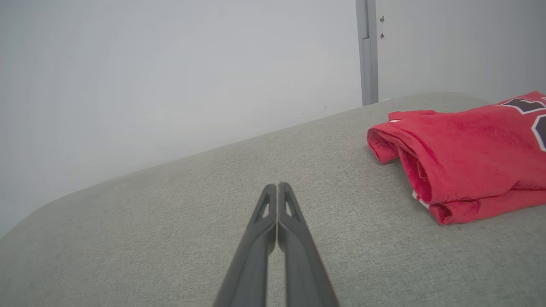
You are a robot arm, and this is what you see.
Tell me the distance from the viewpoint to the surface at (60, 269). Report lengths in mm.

I'd say 275 mm.

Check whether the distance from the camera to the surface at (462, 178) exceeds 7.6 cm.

yep

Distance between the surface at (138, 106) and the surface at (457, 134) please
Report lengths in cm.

They're about 64.8 cm apart.

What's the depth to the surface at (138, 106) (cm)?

54.6 cm or so.

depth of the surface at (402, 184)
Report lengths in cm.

22.7 cm.

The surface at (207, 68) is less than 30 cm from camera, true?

nope

